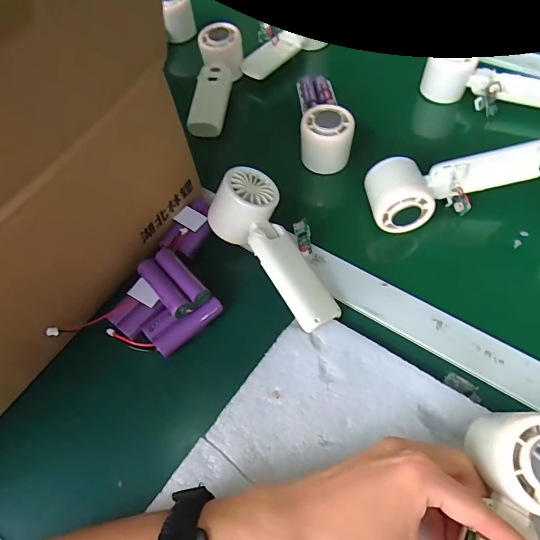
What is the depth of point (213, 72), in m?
0.51
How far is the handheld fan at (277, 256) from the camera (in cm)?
37.3
